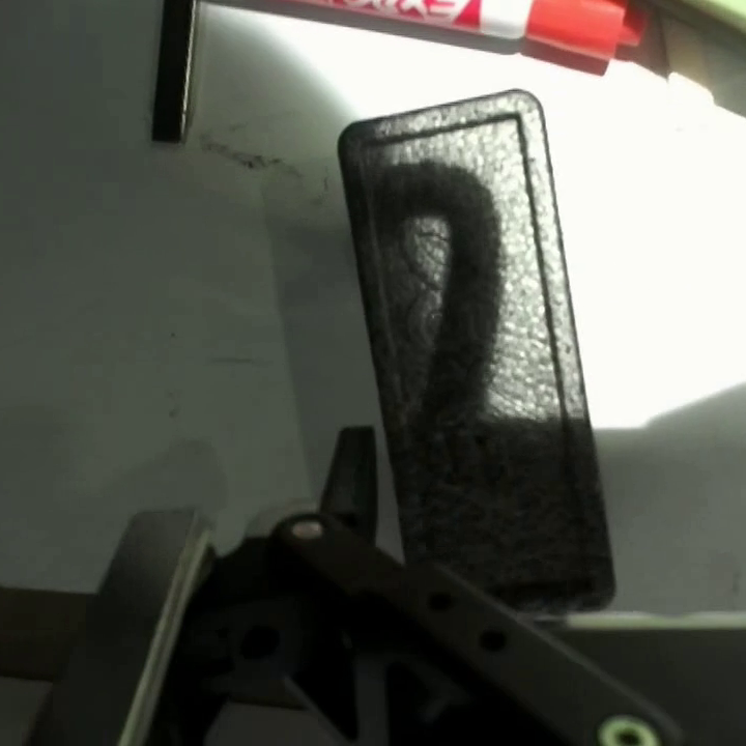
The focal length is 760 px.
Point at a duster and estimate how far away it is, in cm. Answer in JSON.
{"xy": [477, 342], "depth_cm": 17.8}
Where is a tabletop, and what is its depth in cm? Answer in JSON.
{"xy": [119, 332], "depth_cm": 22.9}
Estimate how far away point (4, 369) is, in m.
0.236
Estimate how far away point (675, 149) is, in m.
0.201
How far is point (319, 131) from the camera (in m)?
0.214
